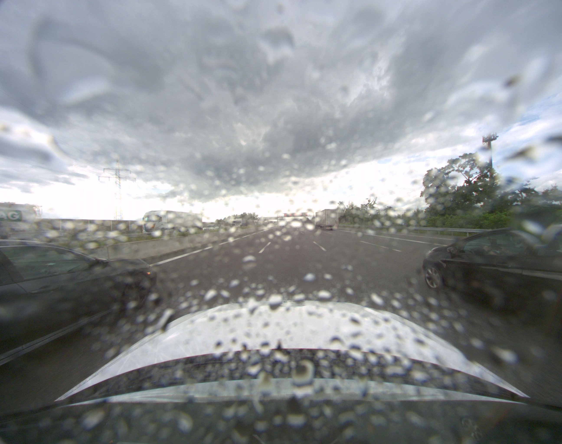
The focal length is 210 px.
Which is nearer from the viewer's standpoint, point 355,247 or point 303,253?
point 303,253

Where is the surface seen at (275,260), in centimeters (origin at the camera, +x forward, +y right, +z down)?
(855, -41, 161)

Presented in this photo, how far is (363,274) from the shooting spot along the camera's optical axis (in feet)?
19.8

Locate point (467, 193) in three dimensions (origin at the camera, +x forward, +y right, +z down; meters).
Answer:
(31.91, 27.73, -4.15)

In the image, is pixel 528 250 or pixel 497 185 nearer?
pixel 528 250

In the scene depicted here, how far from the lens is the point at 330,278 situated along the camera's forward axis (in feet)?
18.9

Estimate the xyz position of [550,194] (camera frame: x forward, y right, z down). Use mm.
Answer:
(24132, 30485, -2954)

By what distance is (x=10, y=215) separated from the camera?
18542 millimetres

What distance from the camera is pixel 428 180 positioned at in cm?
3499

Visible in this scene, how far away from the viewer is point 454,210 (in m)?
33.8

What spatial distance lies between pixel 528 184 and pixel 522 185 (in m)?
0.51

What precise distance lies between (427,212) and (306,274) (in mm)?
36327

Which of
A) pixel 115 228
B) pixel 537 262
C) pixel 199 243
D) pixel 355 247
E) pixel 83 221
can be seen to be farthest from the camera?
pixel 115 228

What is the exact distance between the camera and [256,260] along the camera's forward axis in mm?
8724

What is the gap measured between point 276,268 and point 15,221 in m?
26.7

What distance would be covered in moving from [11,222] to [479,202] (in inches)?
2199

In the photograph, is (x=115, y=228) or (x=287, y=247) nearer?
(x=287, y=247)

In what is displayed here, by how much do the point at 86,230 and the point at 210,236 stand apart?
37.2 metres

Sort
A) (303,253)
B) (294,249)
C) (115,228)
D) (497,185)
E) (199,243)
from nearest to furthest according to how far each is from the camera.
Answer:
(303,253)
(294,249)
(199,243)
(497,185)
(115,228)

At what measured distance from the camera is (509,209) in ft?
79.7

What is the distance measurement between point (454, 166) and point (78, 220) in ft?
217

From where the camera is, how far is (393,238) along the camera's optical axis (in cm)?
1892

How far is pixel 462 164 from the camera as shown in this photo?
32.3 m
